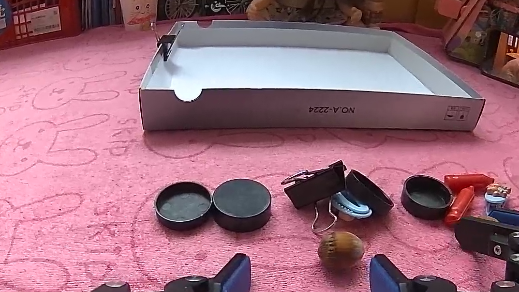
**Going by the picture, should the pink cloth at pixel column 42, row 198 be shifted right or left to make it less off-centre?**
right

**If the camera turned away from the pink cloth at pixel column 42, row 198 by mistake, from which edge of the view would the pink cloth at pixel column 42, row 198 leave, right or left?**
left

